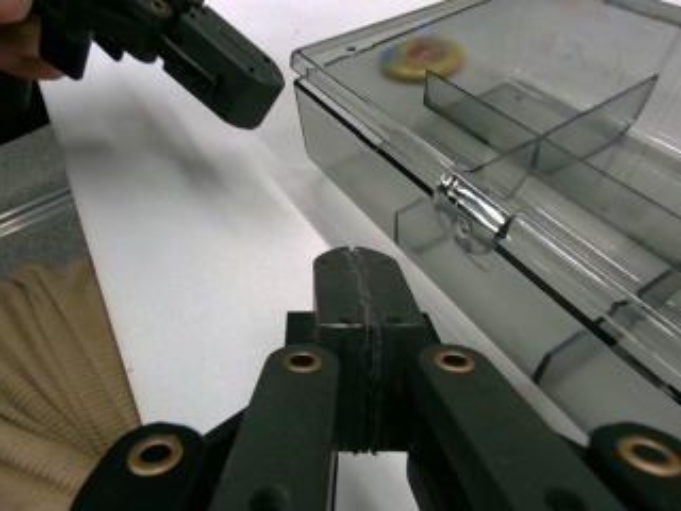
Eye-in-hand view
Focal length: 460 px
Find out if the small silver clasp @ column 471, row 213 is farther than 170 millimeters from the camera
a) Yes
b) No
b)
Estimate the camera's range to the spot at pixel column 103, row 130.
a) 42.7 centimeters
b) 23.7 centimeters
b)
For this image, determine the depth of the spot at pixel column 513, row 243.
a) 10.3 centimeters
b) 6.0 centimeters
a)
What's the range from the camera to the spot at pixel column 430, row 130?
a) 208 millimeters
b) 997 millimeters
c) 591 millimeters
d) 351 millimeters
a)
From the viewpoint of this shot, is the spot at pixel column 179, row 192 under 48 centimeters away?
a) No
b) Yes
b)
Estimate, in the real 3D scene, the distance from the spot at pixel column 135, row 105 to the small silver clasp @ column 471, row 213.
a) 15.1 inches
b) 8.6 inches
b)
